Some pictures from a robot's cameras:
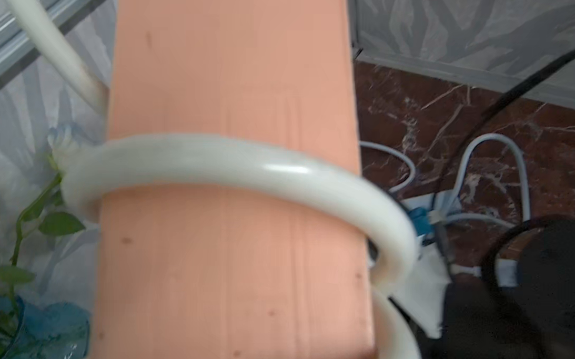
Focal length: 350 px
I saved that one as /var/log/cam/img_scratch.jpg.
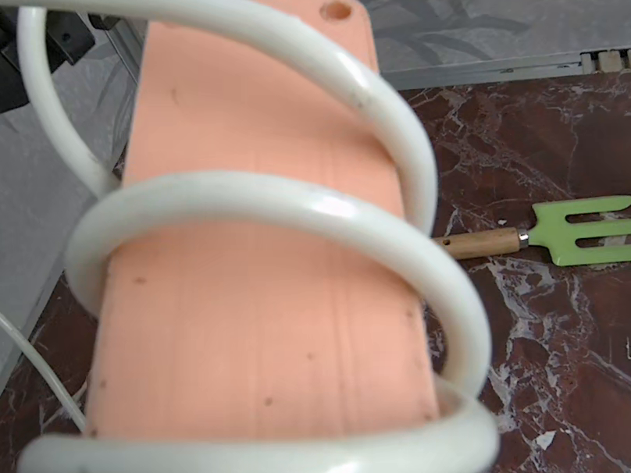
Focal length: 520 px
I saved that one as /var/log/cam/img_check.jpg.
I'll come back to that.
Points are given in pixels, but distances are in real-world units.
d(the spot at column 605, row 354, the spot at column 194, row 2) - 48.0 cm
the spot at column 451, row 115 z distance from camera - 64.6 cm
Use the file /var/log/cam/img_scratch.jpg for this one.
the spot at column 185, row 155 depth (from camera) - 5.9 cm
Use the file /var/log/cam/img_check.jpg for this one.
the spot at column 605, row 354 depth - 45.8 cm
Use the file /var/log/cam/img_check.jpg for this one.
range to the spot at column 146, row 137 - 7.8 cm
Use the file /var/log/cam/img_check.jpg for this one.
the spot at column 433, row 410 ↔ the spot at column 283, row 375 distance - 1.9 cm
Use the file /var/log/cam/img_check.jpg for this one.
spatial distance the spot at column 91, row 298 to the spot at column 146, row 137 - 2.4 cm
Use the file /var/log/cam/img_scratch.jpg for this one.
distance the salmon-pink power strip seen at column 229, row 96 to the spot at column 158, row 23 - 2.2 cm
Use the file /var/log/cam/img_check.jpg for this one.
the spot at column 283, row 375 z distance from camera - 6.4 cm
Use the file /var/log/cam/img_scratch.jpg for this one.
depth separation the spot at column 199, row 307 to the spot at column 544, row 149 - 51.8 cm
